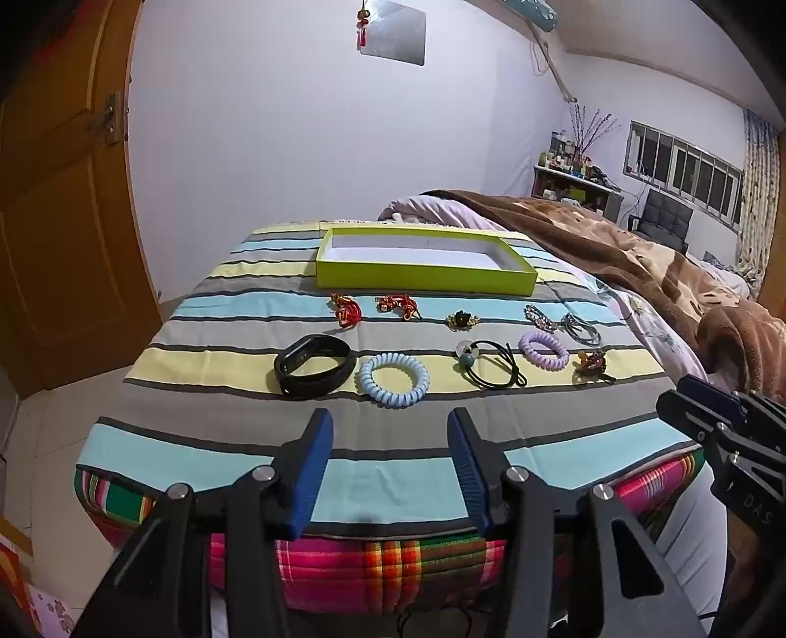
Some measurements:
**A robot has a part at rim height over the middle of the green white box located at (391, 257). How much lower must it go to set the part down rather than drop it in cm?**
3.1

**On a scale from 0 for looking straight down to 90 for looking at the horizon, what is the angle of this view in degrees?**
57

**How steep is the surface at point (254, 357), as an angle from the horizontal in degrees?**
0

